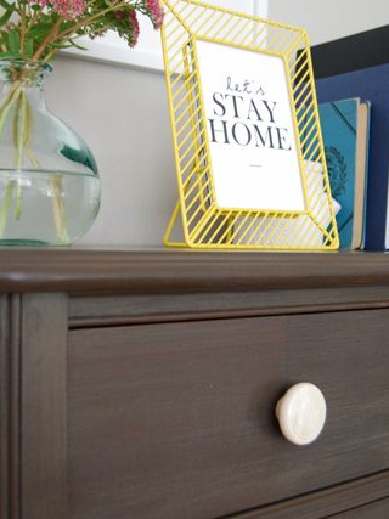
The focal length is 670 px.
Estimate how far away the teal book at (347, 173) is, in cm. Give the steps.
Edge pixels: (343, 99), (343, 249)
Real size ≈ 21.2 cm
Size in pixels = 249 − 99 = 150 px
Depth = focal length × real size / size in pixels = 670 × 21.2 / 150 = 94.7 cm
